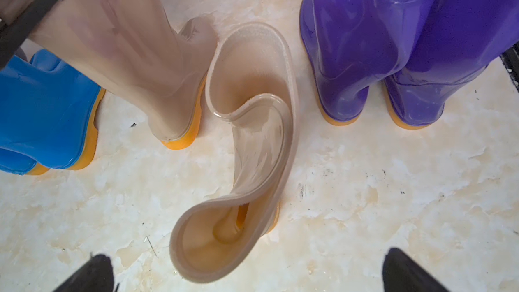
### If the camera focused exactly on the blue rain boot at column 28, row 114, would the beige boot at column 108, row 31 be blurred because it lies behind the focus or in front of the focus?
in front of the focus

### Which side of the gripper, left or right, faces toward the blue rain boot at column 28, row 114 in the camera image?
left

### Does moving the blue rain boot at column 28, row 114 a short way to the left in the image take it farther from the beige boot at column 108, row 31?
yes

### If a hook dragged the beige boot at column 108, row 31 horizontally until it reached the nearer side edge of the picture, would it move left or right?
left

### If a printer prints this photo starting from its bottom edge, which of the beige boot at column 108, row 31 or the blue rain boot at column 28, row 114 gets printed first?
the blue rain boot

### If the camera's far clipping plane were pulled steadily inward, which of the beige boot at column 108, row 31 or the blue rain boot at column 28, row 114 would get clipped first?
the blue rain boot

